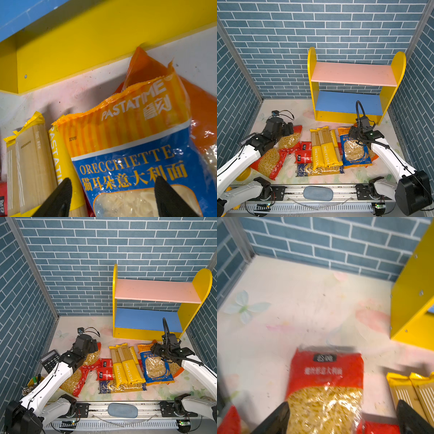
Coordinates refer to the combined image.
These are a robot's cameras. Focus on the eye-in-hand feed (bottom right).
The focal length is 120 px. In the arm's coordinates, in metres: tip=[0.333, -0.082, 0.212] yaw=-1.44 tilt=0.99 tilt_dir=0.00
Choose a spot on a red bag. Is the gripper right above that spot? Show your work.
Red bag: pixel (325, 373)
Going straight down, the gripper lands at: (325, 408)
Gap right in the image ≈ -0.005 m
Gap up in the image ≈ 0.057 m
Image right, in the arm's axes = (cos(yaw), sin(yaw)) = (cos(-1.44), sin(-1.44)) = (0.130, -0.991)
Image up, in the arm's axes = (-sin(yaw), cos(yaw)) = (0.991, 0.130)
Move = gap right × image right + gap up × image up = -0.005 × (0.130, -0.991) + 0.057 × (0.991, 0.130) = (0.056, 0.012) m
New position = tip + move = (0.333, -0.082) + (0.056, 0.012) = (0.389, -0.070) m
Distance to move = √(0.056² + 0.012²) = 0.057 m
Lined up (within 0.02 m)? 0.057 ≥ 0.02, so no
